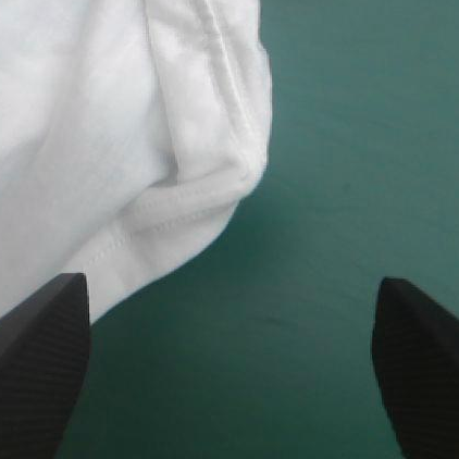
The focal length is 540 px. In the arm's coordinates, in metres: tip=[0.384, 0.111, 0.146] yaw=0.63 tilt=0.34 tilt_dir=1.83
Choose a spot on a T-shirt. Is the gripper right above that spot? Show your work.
T-shirt: at (21, 100)
Spot straight below the gripper: (206, 255)
Gap right in the image ~ -0.060 m
Gap up in the image ~ 0.051 m
Image right, in the arm's axes = (cos(yaw), sin(yaw)) = (cos(0.63), sin(0.63)) = (0.808, 0.589)
Image up, in the arm's axes = (-sin(yaw), cos(yaw)) = (-0.589, 0.808)
Move = gap right * image right + gap up * image up = -0.060 * (0.808, 0.589) + 0.051 * (-0.589, 0.808) = (-0.079, 0.006) m
New position = tip + move = (0.384, 0.111) + (-0.079, 0.006) = (0.305, 0.117) m
Distance to move = sqrt((-0.079)**2 + 0.006**2) = 0.079 m
Lined up (within 0.02 m)? 0.079 >= 0.02, so no
